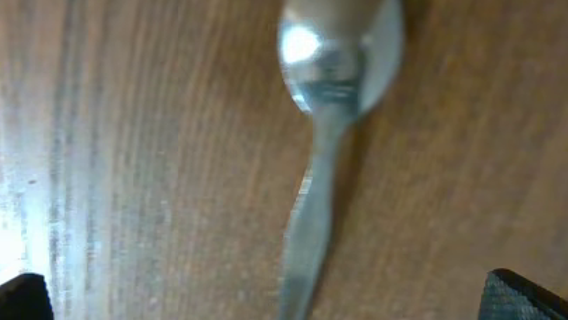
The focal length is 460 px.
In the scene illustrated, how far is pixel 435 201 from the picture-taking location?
0.446 feet

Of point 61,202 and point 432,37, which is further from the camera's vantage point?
point 61,202

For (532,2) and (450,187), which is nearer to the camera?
(532,2)

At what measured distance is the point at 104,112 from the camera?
12.4 cm

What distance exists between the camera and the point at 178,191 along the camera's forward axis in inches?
5.31

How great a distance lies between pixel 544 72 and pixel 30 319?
0.433 ft

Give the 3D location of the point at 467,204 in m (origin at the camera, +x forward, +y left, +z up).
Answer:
(0.136, -0.054, -0.013)

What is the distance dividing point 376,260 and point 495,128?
0.175 feet

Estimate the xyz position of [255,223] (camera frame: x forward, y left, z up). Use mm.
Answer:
(140, 9, -19)

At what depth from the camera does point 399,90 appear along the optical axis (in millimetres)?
121

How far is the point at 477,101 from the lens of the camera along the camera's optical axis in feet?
0.40

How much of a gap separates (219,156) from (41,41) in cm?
5.6

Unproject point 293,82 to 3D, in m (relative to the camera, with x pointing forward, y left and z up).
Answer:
(0.109, -0.002, 0.019)

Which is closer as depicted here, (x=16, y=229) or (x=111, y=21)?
(x=111, y=21)

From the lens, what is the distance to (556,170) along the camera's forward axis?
0.430 ft

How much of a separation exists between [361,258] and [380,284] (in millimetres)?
12

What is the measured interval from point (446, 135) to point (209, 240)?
0.08m

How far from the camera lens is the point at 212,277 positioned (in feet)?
0.49

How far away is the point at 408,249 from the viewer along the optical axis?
0.14 m

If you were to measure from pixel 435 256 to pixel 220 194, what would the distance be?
0.227 feet

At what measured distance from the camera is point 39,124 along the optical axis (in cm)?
12.6
